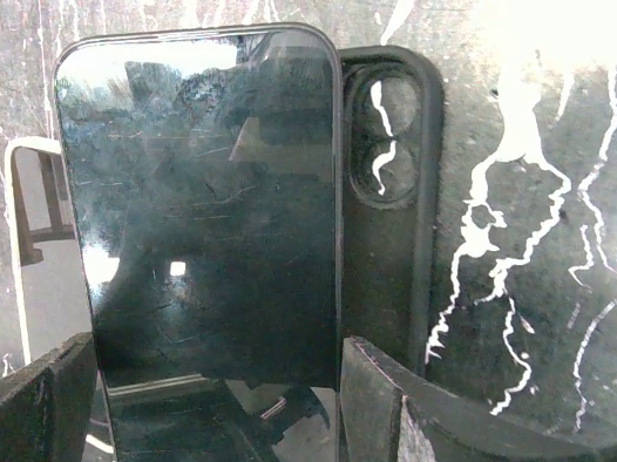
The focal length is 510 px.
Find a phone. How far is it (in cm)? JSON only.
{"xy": [202, 110], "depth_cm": 12.7}
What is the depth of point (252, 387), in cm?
14.9
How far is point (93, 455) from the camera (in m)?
0.294
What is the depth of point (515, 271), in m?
0.145
